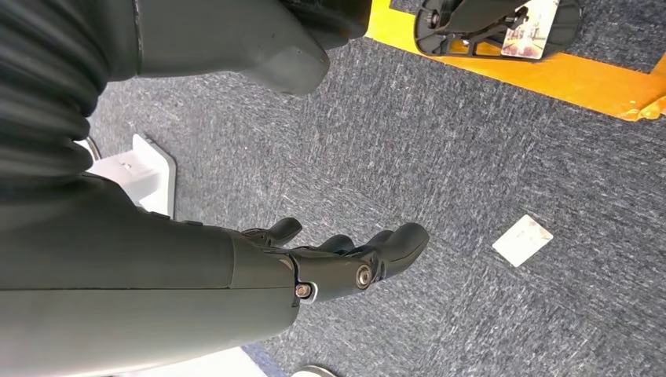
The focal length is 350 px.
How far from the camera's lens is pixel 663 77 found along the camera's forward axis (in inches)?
16.42

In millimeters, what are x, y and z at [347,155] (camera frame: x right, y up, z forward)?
(31, 66, 746)

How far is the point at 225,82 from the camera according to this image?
0.95 metres

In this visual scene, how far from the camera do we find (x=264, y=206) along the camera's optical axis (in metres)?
0.97

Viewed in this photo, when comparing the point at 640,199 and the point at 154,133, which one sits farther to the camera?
the point at 154,133

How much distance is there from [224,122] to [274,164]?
22.1 centimetres

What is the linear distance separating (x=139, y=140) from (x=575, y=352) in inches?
54.93

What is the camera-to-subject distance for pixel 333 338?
918mm

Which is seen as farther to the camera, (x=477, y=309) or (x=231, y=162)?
(x=231, y=162)

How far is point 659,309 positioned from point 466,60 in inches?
17.39

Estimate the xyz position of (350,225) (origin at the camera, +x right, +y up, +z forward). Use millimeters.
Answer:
(39, -85, 786)

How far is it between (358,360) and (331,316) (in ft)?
0.42

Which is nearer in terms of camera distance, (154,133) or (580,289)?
(580,289)

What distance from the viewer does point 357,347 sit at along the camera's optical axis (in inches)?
34.23

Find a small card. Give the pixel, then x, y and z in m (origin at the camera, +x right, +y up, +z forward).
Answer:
(521,239), at (0.303, -0.085, 0.562)

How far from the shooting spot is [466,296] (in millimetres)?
649

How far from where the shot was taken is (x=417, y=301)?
722 mm

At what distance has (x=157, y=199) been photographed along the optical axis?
129.0 centimetres
